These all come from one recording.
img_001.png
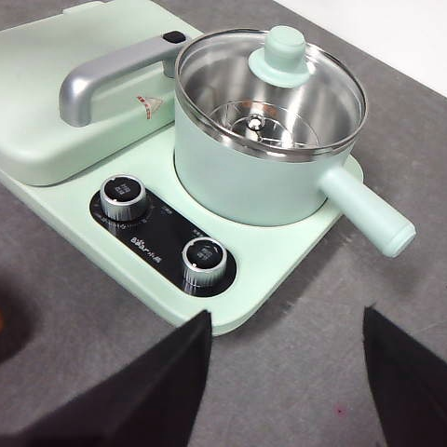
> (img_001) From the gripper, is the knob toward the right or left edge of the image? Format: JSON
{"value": "left"}
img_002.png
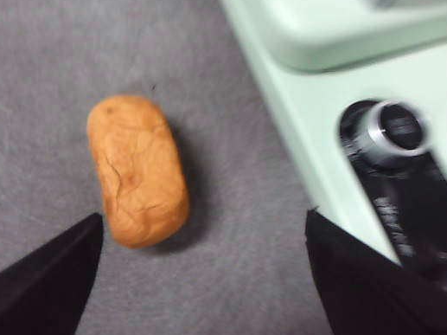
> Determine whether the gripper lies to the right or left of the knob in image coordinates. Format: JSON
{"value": "left"}
